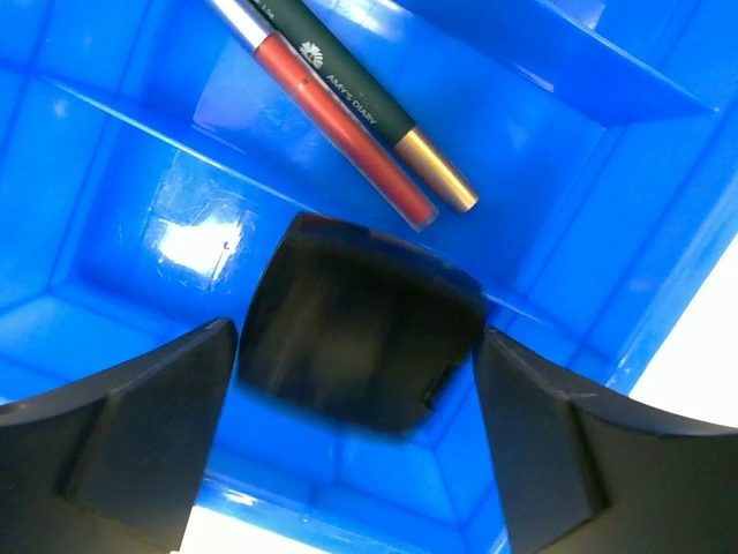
<question>How far past the fingertips, in the pointing direction, is the blue tray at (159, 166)? Use millimeters.</question>
<answer>69 millimeters</answer>
<question>Check whether the end effector's approach axis comes within 38 millimeters of the blue tray.</question>
<answer>no</answer>
